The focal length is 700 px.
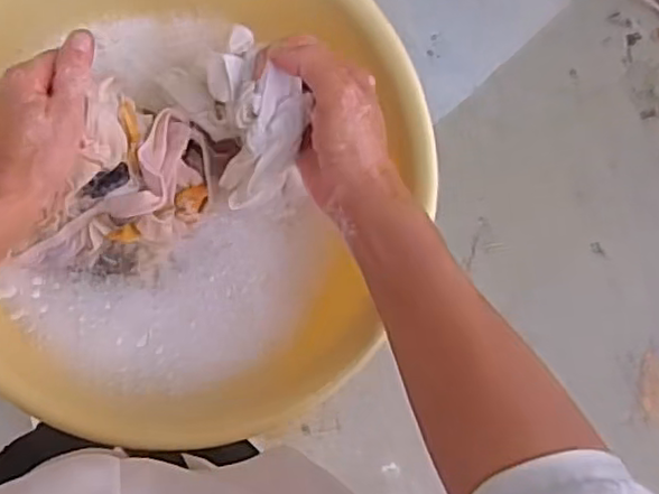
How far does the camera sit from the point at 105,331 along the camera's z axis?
52.6 cm

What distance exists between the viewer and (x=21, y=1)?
1.631 ft

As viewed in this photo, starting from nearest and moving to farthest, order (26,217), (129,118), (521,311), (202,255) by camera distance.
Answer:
(26,217), (129,118), (202,255), (521,311)

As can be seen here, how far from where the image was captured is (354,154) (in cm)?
45.5

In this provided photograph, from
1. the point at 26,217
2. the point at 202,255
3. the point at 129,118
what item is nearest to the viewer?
the point at 26,217

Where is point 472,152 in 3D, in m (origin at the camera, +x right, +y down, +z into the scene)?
(0.304, -0.220, 1.717)

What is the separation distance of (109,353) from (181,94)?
0.685 feet

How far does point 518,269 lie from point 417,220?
4.402 ft

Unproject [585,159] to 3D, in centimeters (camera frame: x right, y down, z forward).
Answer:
(55.4, -20.7, 178.2)

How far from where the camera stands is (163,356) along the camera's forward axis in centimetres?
53.9

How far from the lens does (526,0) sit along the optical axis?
1.222m

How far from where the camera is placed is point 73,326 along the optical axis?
51.2 centimetres

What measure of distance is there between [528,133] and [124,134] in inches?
54.82

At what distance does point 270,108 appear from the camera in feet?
1.550

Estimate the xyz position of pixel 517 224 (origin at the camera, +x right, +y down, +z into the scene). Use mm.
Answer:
(400, -58, 1747)

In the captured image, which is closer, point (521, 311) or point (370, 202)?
point (370, 202)

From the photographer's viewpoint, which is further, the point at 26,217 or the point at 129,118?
the point at 129,118

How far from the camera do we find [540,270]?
1.755 metres

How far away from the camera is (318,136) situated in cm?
46.0

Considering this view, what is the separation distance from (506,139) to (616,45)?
35.2cm

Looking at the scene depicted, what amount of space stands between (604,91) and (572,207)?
28.3 cm

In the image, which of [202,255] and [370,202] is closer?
[370,202]

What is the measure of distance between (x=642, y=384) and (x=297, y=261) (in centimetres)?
142.6
